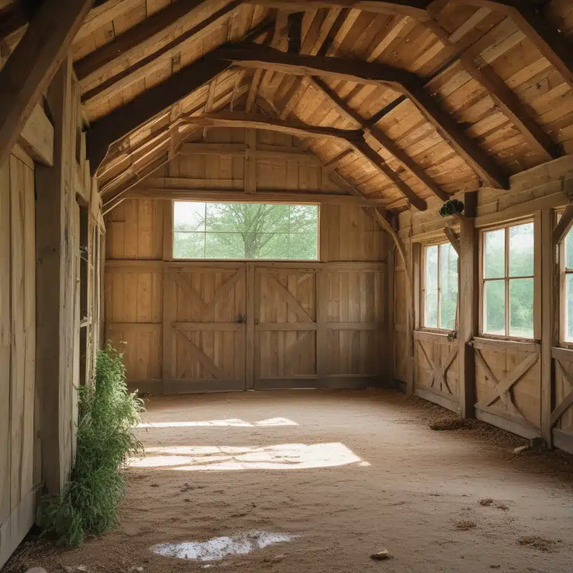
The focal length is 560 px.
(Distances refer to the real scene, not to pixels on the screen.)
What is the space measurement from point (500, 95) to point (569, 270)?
73.5 inches

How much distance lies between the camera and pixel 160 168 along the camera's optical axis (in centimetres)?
974

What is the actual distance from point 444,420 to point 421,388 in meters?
1.73

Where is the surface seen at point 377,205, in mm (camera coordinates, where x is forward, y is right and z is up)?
(10141, 1656, 1463)

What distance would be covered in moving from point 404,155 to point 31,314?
5914 millimetres

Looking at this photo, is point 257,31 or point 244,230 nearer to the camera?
point 257,31

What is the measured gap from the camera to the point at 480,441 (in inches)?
253

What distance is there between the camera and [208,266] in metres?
9.80

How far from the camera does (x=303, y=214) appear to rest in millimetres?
10320

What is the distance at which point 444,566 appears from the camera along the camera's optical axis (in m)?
3.30

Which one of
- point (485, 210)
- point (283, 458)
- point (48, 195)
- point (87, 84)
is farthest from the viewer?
point (485, 210)

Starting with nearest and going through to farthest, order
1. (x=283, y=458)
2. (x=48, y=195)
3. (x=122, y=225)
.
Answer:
(x=48, y=195) → (x=283, y=458) → (x=122, y=225)

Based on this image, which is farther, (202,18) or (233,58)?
(233,58)

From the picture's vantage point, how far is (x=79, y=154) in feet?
15.5

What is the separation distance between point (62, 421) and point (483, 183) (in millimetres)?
5598

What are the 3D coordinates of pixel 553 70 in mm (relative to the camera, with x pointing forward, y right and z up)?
(4988, 2379, 1925)

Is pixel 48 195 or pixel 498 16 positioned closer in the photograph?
pixel 48 195

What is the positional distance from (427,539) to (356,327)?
21.9 feet

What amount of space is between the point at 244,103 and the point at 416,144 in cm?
357

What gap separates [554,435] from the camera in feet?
18.8

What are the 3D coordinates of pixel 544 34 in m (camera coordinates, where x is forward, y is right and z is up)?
(4.61, 2.12, 2.07)

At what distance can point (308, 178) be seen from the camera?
1016 centimetres

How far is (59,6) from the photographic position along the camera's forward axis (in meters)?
2.39
